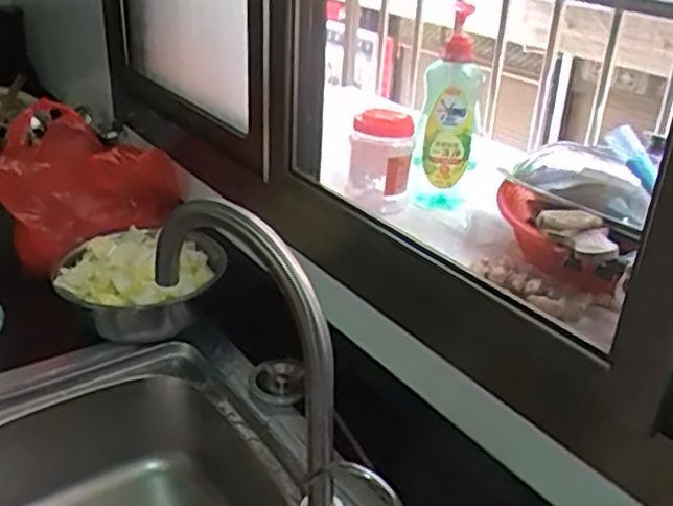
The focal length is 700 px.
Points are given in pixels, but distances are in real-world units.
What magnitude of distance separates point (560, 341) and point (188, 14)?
70.0 cm

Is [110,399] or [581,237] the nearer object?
[581,237]

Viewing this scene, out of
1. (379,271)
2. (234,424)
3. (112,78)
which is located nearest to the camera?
(379,271)

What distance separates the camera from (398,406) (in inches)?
30.65

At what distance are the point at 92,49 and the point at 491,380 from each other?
1085 millimetres

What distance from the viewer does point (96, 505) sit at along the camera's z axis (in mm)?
926

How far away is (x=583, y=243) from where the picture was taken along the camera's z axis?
2.235ft

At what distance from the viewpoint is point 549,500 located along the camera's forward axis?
624mm

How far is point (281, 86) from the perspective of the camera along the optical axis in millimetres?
800

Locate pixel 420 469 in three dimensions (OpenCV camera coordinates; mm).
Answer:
(92, 237, 762)

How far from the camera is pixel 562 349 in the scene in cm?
55.3

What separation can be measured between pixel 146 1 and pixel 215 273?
430 millimetres

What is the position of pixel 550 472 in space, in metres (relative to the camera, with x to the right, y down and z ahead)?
(0.189, 0.193, 0.615)

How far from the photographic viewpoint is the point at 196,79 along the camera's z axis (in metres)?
1.00

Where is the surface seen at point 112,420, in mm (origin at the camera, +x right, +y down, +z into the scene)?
(-294, 220, 913)

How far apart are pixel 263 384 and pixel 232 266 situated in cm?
20.4

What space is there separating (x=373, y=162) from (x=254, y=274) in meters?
0.23

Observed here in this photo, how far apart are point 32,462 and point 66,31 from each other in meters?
0.94

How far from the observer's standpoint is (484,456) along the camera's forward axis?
0.69 meters

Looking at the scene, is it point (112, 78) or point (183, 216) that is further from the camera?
point (112, 78)

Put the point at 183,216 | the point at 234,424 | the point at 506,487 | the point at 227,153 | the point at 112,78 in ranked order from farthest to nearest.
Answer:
the point at 112,78 > the point at 227,153 > the point at 234,424 > the point at 506,487 > the point at 183,216

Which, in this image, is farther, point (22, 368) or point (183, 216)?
point (22, 368)

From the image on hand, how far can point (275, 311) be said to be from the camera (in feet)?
3.24
